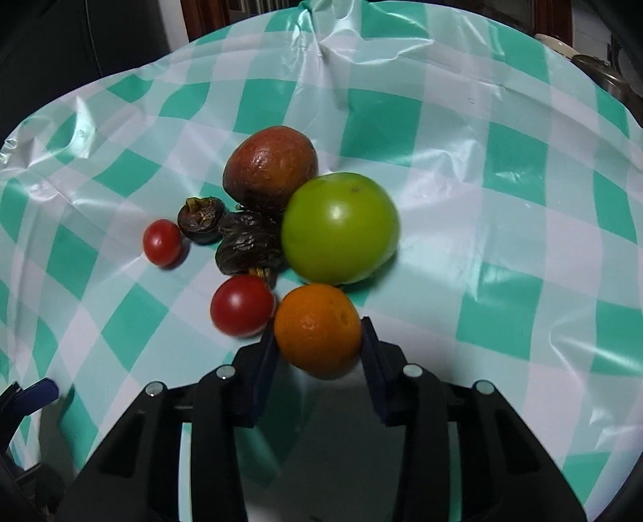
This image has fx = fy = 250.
[request] distance from camera to the red tomato at (241, 305)? I need it in millimeters.
[reply] Looks like 115 millimetres.
[request] At what distance from the camera does the small orange fruit at (318, 329) appear? I need it in millimeters.
[reply] The small orange fruit at (318, 329) sits about 97 millimetres away.
[request] Please report the distance between the lens and the green fruit at (342, 227). I need it in millimeters.
[reply] Close to 110 millimetres.
[request] Less than 360 millimetres from the camera: is that where pixel (127, 129) is? Yes or no?
[reply] Yes.
[request] Find the distance between the checked tabletop at (523, 169) and the green fruit at (342, 227). I need it in millimeters.
[reply] I'd say 153 millimetres.
[request] I want to know how far the checked tabletop at (523, 169) is from the camera. I need it in millimeters.
[reply] 128 millimetres, roughly.
[request] If I'm looking through this camera, how far away is pixel (189, 145)? I need it in millimeters.
[reply] Roughly 200 millimetres from the viewpoint.
